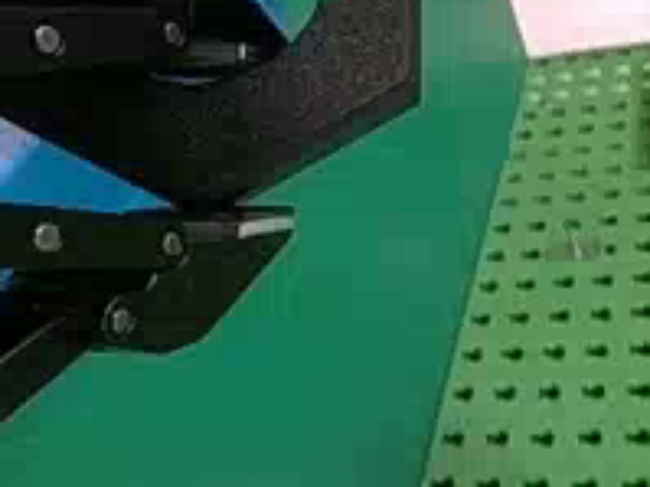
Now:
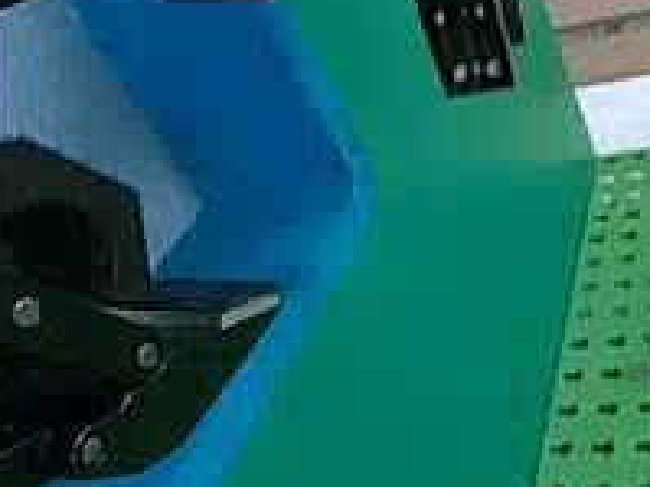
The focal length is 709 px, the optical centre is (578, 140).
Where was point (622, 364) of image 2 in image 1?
[540, 245]
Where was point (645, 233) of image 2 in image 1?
[570, 130]
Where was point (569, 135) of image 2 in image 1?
[502, 37]
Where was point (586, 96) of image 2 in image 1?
[523, 1]
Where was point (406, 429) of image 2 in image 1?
[329, 286]
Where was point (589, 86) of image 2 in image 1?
out of view
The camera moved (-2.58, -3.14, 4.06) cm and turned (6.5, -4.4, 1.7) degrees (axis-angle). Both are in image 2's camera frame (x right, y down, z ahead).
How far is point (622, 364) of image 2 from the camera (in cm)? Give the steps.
Same point in image 1: (540, 245)
Lens distortion: small
Corrected for the turn = (540, 245) rotated by (-6.5, 4.4, -1.7) degrees = (599, 329)
Disparity in y = 329 - 364 = -35 px
Pixels from centre = 329 - 140 = 189 px
Depth = (focal length * move down - pixels from centre * move ahead) / disparity = (709 * (-3.14) - 189 * 4.06) / (-35) = (-2226.26 - 767.34) / (-35) = -2993.6 / (-35) = 85.5 cm
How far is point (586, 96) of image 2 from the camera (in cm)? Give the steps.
Same point in image 1: (523, 1)
Lens distortion: small
Corrected for the turn = (523, 1) rotated by (-6.5, 4.4, -1.7) degrees = (575, 84)
Disparity in y = 84 - 96 = -12 px
Pixels from centre = 84 - 140 = -56 px
Depth = (focal length * move down - pixels from centre * move ahead) / disparity = (709 * (-3.14) - (-56) * 4.06) / (-12) = (-2226.26 - (-227.36)) / (-12) = -1998.9 / (-12) = 166.6 cm
